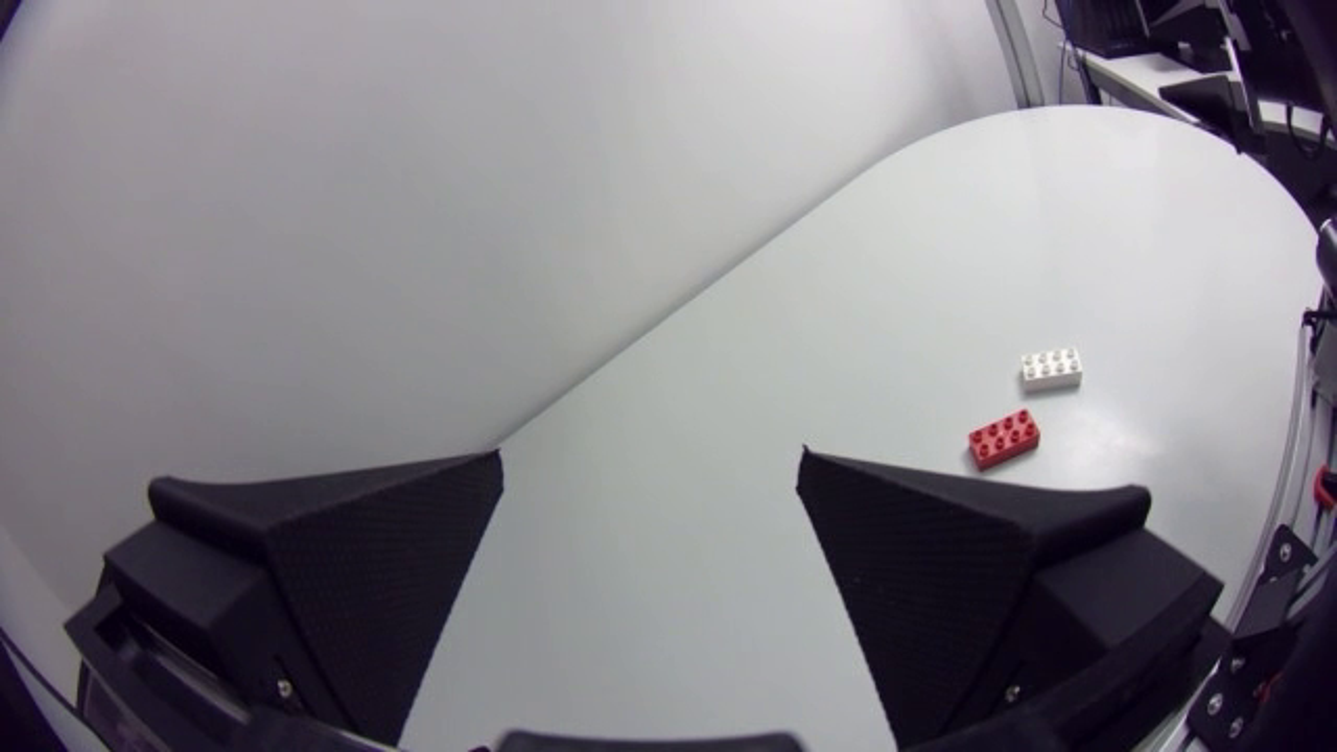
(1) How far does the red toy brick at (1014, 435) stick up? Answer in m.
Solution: 0.024 m
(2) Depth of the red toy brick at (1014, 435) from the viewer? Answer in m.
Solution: 0.305 m
